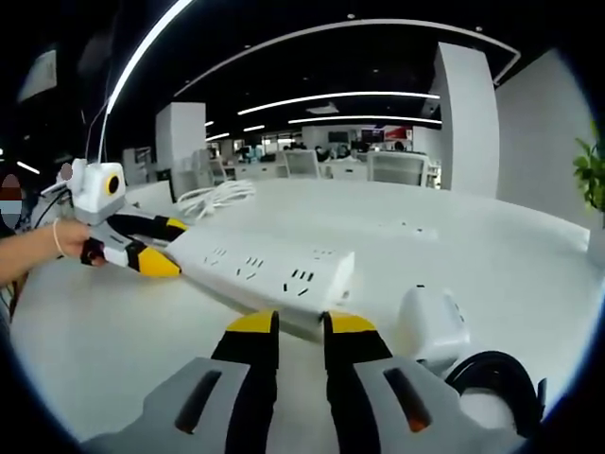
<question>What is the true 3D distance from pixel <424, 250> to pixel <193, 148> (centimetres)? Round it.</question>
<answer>470</answer>
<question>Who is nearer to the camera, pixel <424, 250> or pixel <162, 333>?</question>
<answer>pixel <162, 333></answer>
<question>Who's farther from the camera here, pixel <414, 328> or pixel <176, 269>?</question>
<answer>pixel <176, 269></answer>
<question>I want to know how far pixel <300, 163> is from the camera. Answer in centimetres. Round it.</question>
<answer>230</answer>
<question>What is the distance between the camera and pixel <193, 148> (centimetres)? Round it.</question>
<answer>374</answer>
